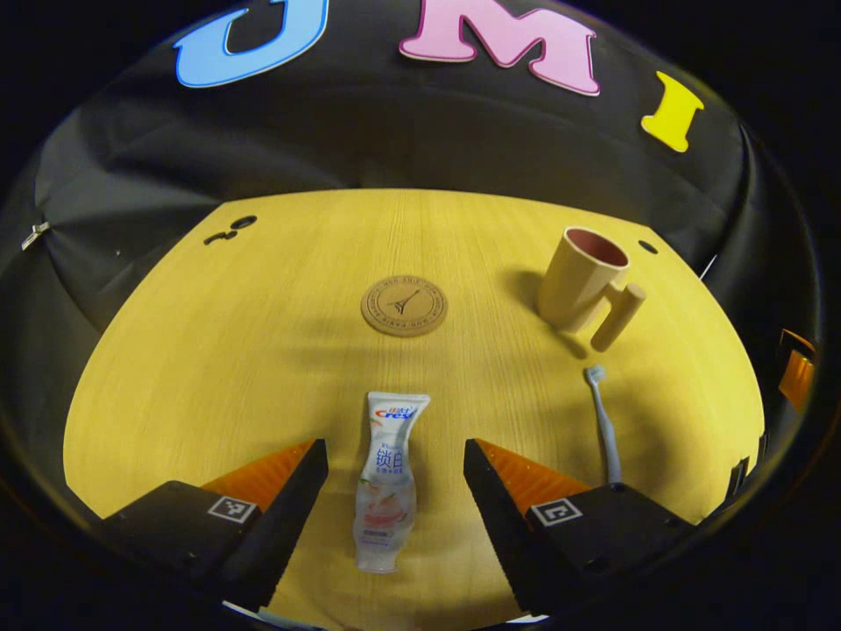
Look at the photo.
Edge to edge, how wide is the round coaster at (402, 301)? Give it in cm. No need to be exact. 9 centimeters.
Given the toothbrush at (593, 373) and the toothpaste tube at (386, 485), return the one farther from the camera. The toothbrush.
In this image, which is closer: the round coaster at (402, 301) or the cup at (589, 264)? The cup.
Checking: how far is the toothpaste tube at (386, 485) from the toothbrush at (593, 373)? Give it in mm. 226 millimeters.
